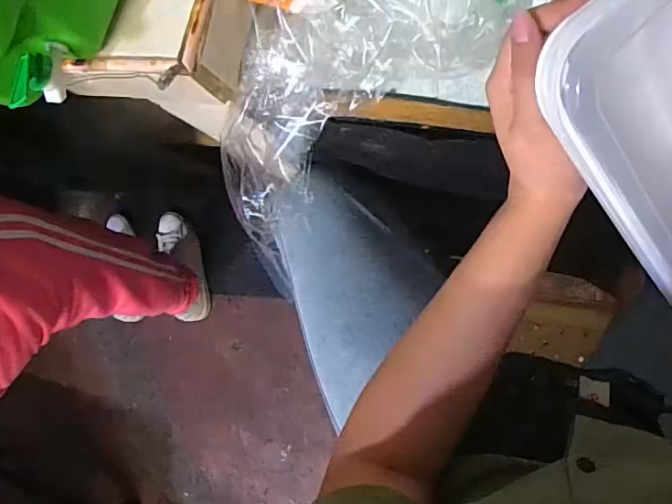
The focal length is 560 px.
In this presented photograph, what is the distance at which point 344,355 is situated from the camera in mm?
569

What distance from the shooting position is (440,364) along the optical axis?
35.6 centimetres

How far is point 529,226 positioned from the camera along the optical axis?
0.323 meters

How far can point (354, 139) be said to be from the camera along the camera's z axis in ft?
1.945

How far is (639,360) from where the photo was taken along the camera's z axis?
1.818 ft

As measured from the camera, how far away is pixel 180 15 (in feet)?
1.407
